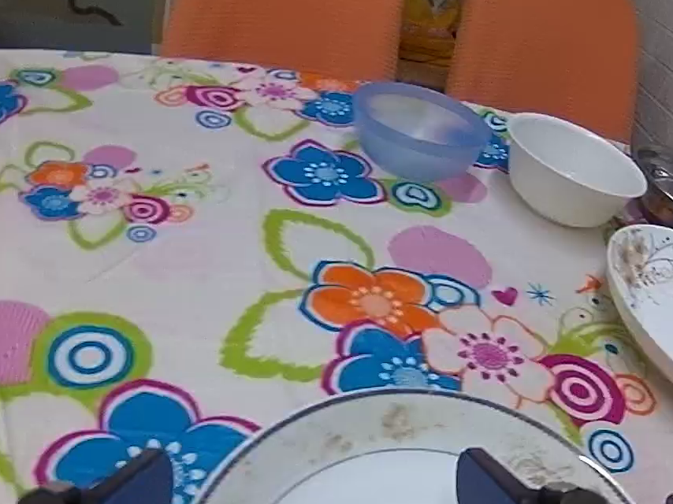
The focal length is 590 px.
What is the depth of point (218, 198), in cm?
33.9
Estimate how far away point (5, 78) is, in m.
0.41
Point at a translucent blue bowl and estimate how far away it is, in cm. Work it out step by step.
Position in the image: (392, 138)
Endpoints: (356, 117), (480, 152)
Size in the image = √((480 - 356)² + (152 - 117)²) = 129 px
Physical size ≈ 8.5 cm
Distance = focal length × physical size / size in the image = 590 × 8.5 / 129 = 38.9 cm
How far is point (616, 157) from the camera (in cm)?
42.1
